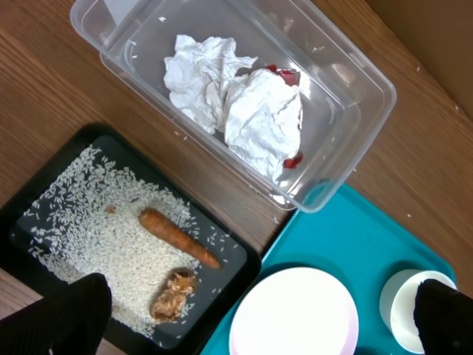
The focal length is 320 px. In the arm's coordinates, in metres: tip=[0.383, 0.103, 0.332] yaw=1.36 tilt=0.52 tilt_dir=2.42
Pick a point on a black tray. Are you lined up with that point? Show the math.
Black tray: at (5, 237)
Going straight down, the gripper lands at: (193, 202)
Error right in the image ≈ -0.212 m
Error up in the image ≈ -0.038 m
Image right, in the arm's axes = (cos(yaw), sin(yaw)) = (cos(1.36), sin(1.36)) = (0.209, 0.978)
Image up, in the arm's axes = (-sin(yaw), cos(yaw)) = (-0.978, 0.209)
Move = error right * image right + error up * image up = -0.212 * (0.209, 0.978) + (-0.038) * (-0.978, 0.209) = (-0.007, -0.215) m
Goal = tip + move = (0.383, 0.103) + (-0.007, -0.215) = (0.376, -0.112) m
Distance to move = sqrt((-0.007)^2 + (-0.215)^2) = 0.215 m
Lined up (within 0.02 m)? 0.215 >= 0.02, so no
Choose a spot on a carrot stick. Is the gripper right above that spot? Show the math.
Carrot stick: at (157, 223)
Going straight down, the gripper lands at: (193, 202)
Error right in the image ≈ -0.044 m
Error up in the image ≈ -0.023 m
Image right, in the arm's axes = (cos(yaw), sin(yaw)) = (cos(1.36), sin(1.36)) = (0.209, 0.978)
Image up, in the arm's axes = (-sin(yaw), cos(yaw)) = (-0.978, 0.209)
Move = error right * image right + error up * image up = -0.044 * (0.209, 0.978) + (-0.023) * (-0.978, 0.209) = (0.013, -0.048) m
Goal = tip + move = (0.383, 0.103) + (0.013, -0.048) = (0.396, 0.055) m
Distance to move = sqrt(0.013^2 + (-0.048)^2) = 0.050 m
Lined up (within 0.02 m)? 0.050 >= 0.02, so no
